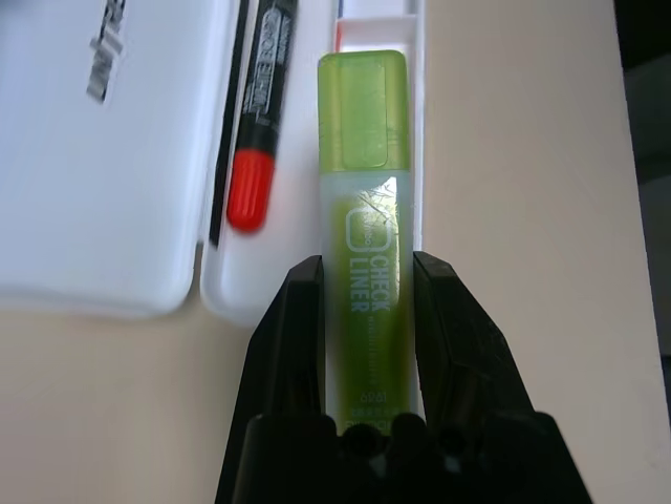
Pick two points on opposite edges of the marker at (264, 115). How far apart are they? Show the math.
Physical size ≈ 1.6 cm
Edge pixels: (241, 112), (279, 117)
Size in the image = √((279 - 241)² + (117 - 112)²) = 38 px
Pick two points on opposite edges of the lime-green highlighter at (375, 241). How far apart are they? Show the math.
Physical size ≈ 2.3 cm
Edge pixels: (322, 243), (411, 241)
Size in the image = √((411 - 322)² + (243 - 241)²) = 89 px
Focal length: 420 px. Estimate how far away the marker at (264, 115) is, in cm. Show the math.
Depth = focal length × physical size / size in the image = 420 × 1.6 / 38 = 17.7 cm
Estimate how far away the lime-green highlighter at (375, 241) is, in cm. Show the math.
Depth = focal length × physical size / size in the image = 420 × 2.3 / 89 = 10.9 cm
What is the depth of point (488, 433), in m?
0.062
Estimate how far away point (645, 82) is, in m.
0.333
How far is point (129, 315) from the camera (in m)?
0.177
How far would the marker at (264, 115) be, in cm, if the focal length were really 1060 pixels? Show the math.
Depth = focal length × physical size / size in the image = 1060 × 1.6 / 38 = 44.6 cm
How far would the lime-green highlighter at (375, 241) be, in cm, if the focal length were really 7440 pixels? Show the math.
Depth = focal length × physical size / size in the image = 7440 × 2.3 / 89 = 192.3 cm
